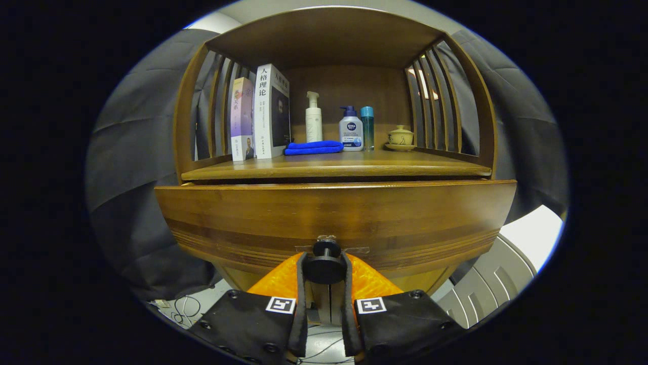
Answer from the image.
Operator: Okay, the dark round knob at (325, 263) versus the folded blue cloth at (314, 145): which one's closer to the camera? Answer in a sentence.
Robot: Of the dark round knob at (325, 263) and the folded blue cloth at (314, 145), the one in front from the camera's view is the dark round knob.
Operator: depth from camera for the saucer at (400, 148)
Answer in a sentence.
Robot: The camera depth at the saucer at (400, 148) is 40.1 cm.
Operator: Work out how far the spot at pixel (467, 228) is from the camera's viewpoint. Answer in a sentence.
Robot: Seen from the camera, the spot at pixel (467, 228) lies at a depth of 13.7 cm.
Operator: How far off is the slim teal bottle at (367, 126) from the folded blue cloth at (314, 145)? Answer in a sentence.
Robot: The distance from the folded blue cloth at (314, 145) to the slim teal bottle at (367, 126) is 16.3 cm.
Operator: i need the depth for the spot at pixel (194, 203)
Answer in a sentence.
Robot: The estimated depth of the spot at pixel (194, 203) from the camera is 15.3 cm.
